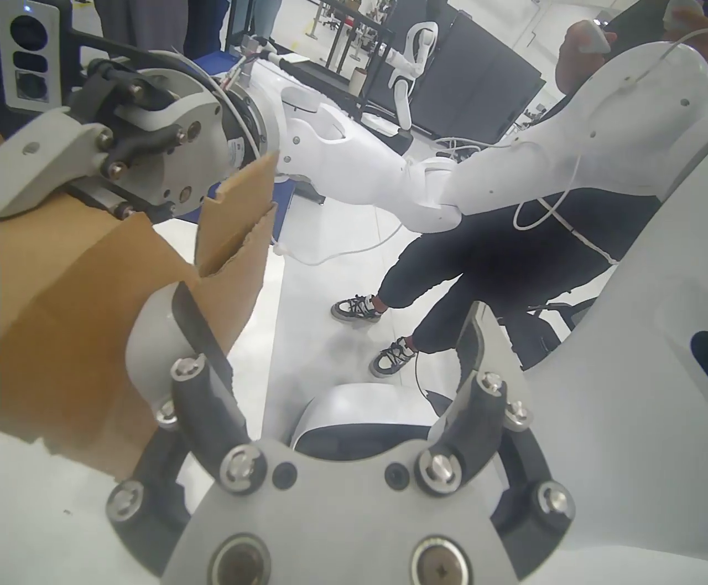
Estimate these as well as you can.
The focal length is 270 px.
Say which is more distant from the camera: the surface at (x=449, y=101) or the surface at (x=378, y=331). The surface at (x=449, y=101).
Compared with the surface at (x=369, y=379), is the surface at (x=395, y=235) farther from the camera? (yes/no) Yes.
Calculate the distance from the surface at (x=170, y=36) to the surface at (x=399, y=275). 4.6 ft.
